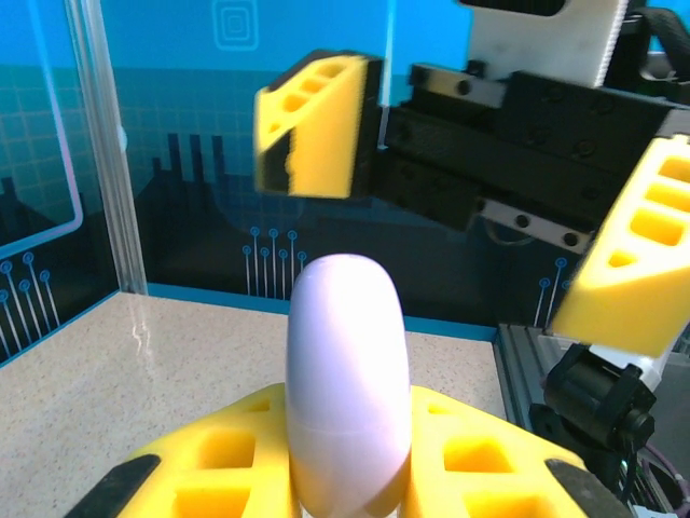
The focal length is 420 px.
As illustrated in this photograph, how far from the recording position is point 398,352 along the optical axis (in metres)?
0.064

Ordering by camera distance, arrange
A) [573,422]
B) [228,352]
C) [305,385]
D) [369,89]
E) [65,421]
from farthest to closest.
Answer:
[228,352] → [65,421] → [573,422] → [369,89] → [305,385]

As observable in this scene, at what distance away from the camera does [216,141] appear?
0.734 metres

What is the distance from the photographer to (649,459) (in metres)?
0.469

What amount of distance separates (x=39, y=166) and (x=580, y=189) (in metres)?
0.766

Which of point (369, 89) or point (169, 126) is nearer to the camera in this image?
point (369, 89)

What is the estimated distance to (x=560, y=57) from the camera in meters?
0.142

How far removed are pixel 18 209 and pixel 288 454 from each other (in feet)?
2.474

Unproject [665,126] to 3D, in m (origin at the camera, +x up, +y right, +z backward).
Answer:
(0.037, 0.089, -0.116)

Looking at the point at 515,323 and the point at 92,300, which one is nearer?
the point at 515,323

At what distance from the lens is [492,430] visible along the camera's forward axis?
68 millimetres

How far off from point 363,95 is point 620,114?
0.088 m

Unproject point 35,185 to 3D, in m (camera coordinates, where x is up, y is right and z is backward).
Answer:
(0.115, -0.485, -0.650)

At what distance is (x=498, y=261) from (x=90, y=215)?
0.732 meters

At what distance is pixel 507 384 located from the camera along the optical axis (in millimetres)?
596

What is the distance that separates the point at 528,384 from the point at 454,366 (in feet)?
0.343

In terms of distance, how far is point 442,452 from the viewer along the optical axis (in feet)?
0.209

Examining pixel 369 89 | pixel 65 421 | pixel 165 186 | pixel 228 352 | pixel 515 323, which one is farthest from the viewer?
pixel 165 186

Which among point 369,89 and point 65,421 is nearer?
point 369,89

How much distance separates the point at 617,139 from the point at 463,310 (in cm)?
64.1

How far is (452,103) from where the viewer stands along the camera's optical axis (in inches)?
6.97

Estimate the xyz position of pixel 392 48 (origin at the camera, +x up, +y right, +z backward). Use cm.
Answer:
(31.3, 7.2, -62.2)

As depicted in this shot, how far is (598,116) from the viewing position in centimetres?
13.7
